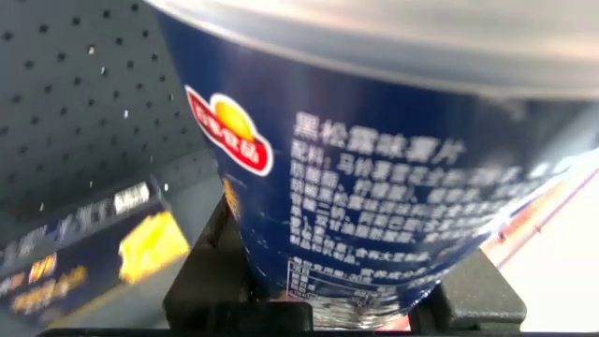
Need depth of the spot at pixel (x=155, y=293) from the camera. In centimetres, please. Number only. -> 33.1
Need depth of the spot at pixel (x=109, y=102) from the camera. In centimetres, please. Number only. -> 31.1
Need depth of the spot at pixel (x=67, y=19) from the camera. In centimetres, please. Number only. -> 25.2
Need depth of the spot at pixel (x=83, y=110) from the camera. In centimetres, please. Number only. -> 30.1
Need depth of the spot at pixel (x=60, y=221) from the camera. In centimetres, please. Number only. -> 27.4
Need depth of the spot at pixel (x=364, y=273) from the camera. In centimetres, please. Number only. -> 6.1
